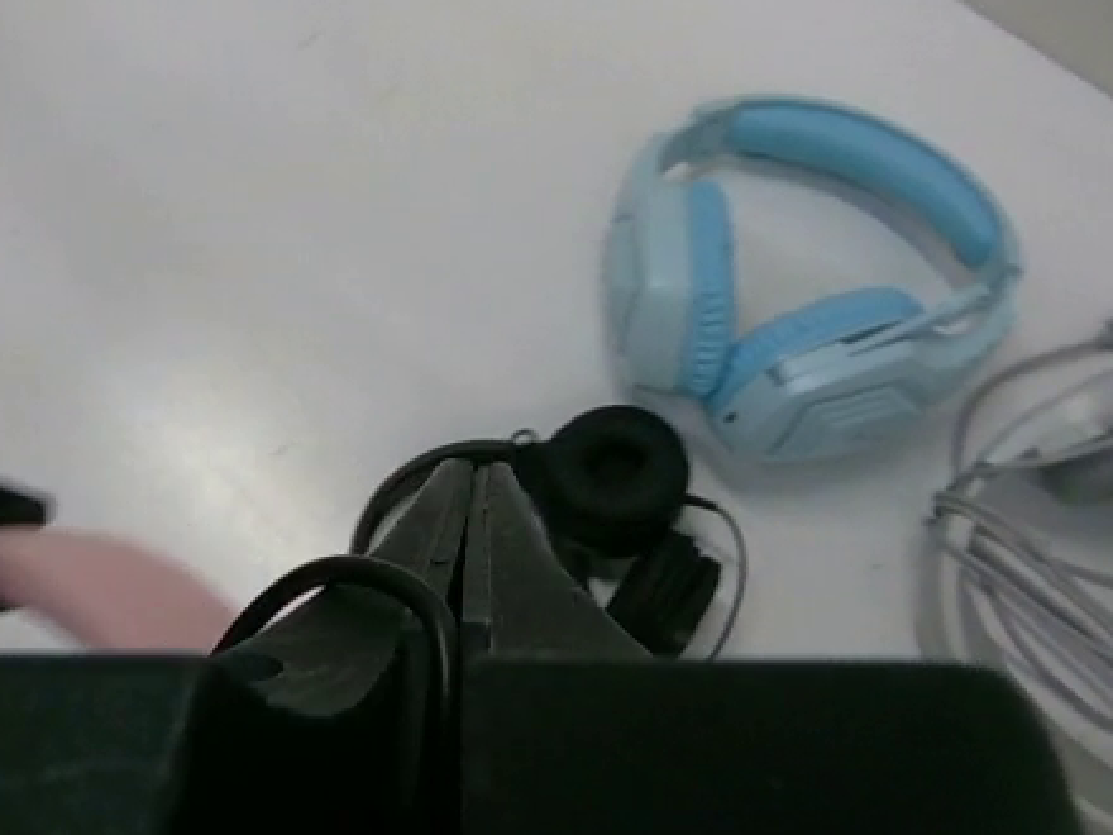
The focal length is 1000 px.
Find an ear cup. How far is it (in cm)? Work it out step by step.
Pixel: (858, 312)
Edge pixels: (727, 372), (901, 291)
Span in pixels = sqrt((901 - 727)**2 + (372 - 291)**2) = 192 px
Physical span ~ 8.7 cm
Depth = focal length * physical span / span in pixels = 1000 * 8.7 / 192 = 45.3 cm
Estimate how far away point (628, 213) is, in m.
0.470
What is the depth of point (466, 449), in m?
0.476
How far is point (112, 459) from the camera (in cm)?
48.6
